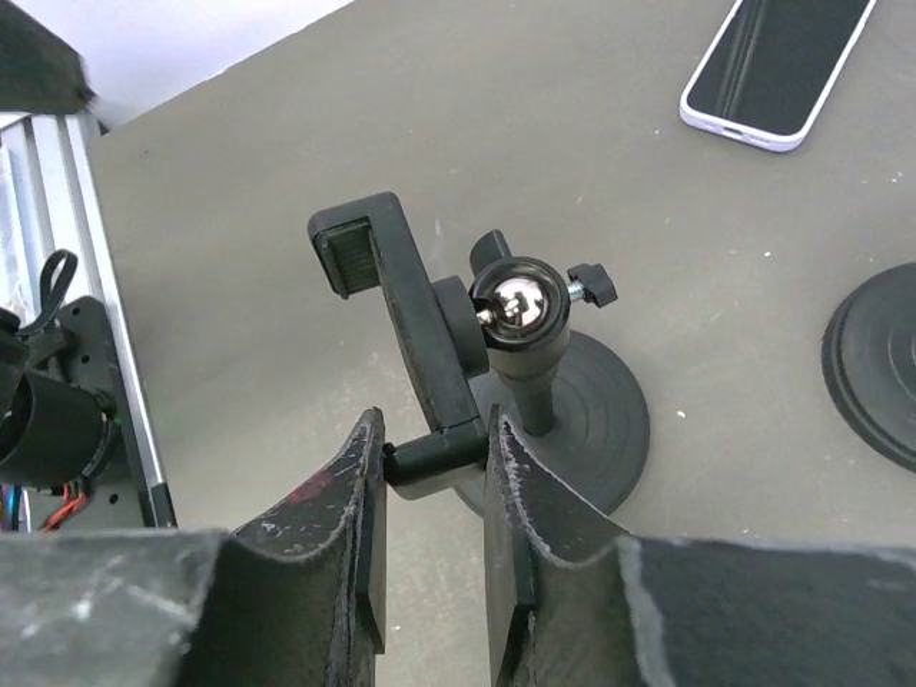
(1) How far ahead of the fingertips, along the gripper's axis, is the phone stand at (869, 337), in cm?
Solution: 10.0 centimeters
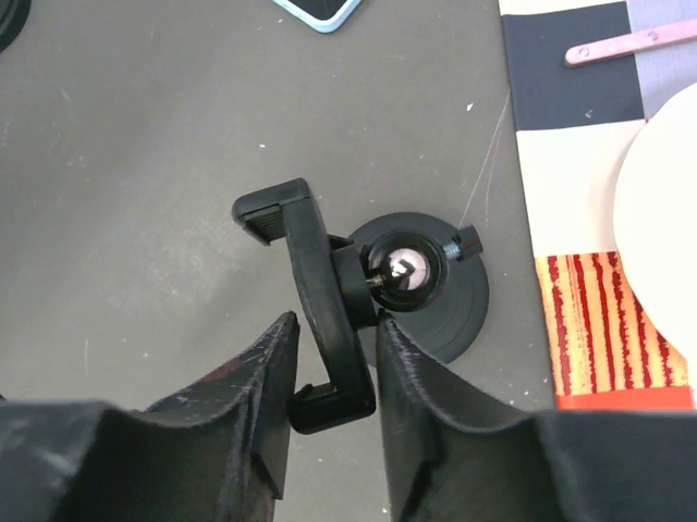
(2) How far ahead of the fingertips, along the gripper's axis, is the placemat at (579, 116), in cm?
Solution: 19.5 centimeters
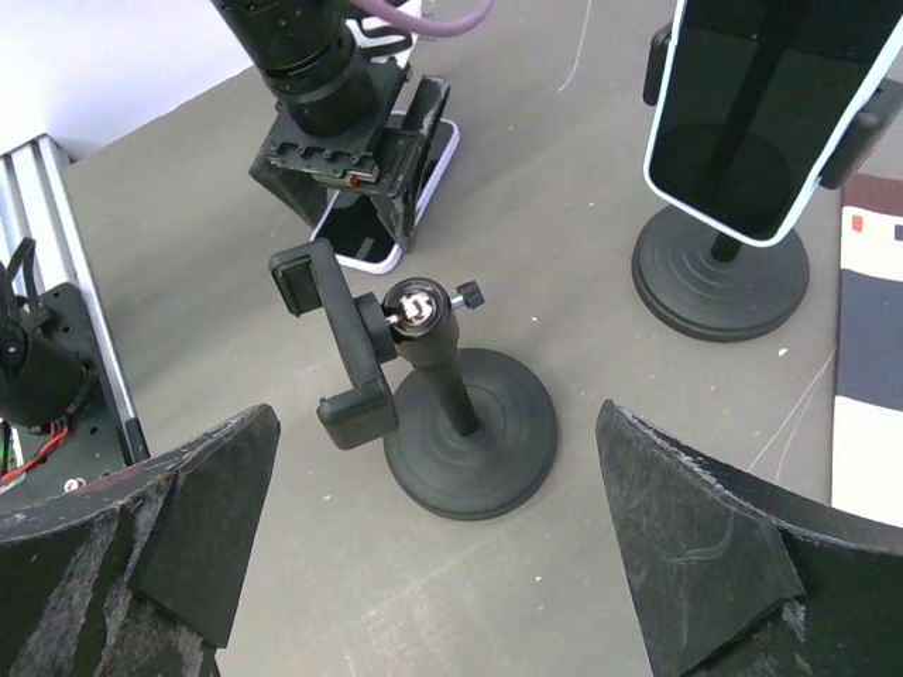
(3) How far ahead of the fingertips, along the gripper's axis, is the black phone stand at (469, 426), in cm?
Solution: 9.6 centimeters
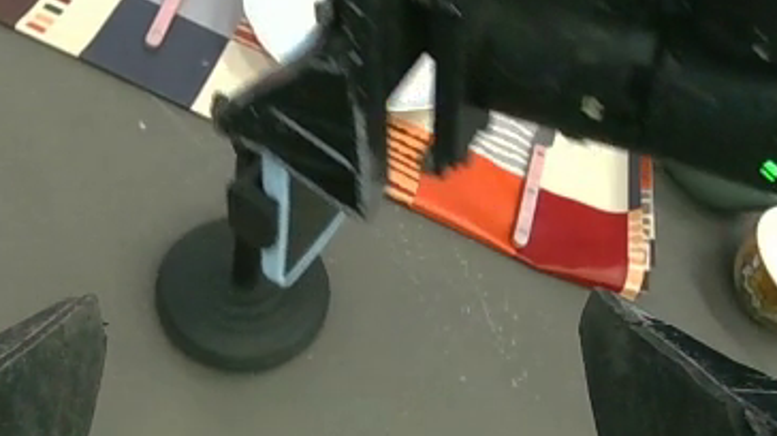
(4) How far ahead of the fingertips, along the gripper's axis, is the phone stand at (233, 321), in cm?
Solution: 20.1 centimeters
